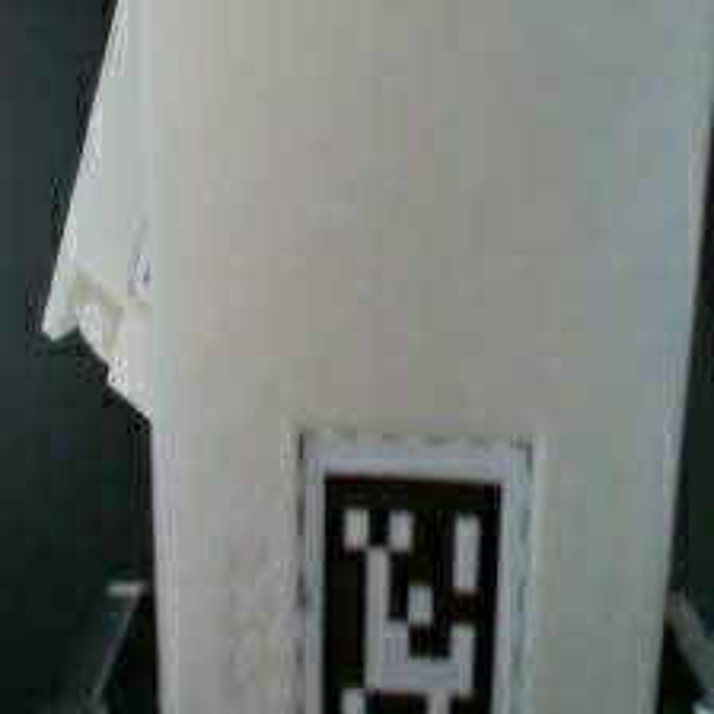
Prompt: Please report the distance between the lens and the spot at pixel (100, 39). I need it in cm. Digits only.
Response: 24

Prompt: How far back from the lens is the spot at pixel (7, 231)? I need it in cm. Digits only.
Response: 25

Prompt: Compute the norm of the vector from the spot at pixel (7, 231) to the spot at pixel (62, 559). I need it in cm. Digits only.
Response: 10

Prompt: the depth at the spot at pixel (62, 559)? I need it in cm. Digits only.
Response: 27

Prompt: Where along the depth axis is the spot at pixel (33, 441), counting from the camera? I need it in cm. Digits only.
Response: 26

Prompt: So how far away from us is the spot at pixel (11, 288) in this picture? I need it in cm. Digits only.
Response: 26

